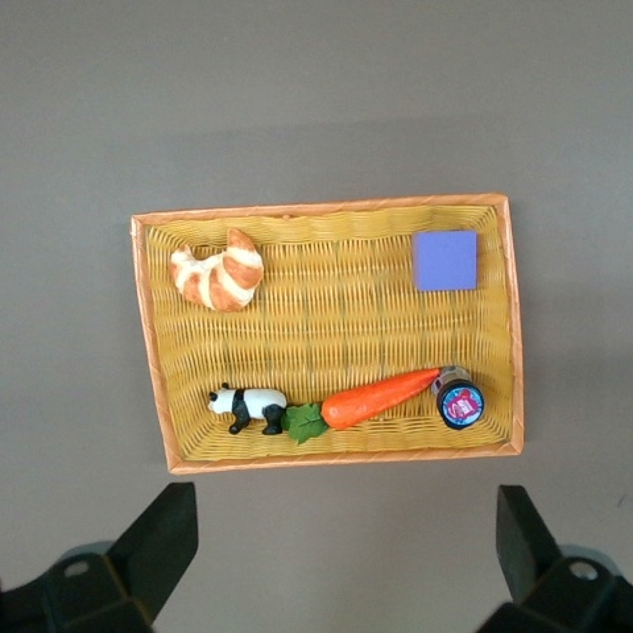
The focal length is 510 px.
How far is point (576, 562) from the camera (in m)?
0.11
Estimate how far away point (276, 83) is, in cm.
57.2
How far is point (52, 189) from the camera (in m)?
0.58
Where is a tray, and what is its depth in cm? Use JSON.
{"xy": [323, 209], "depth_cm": 53.3}
